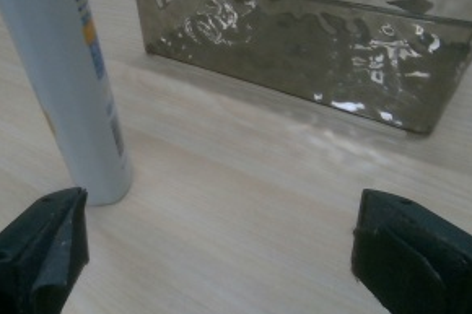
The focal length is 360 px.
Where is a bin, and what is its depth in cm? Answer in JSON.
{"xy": [323, 52], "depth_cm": 23.8}
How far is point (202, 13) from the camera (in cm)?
27.5
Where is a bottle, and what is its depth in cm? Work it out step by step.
Pixel: (70, 85)
Edge pixels: (39, 101), (106, 72)
Span in the image = √((106 - 39)² + (101 - 72)²) = 73 px
True span ≈ 3.5 cm
Depth = focal length × true span / span in the image = 360 × 3.5 / 73 = 17.3 cm
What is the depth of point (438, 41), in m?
0.194
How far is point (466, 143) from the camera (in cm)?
23.2
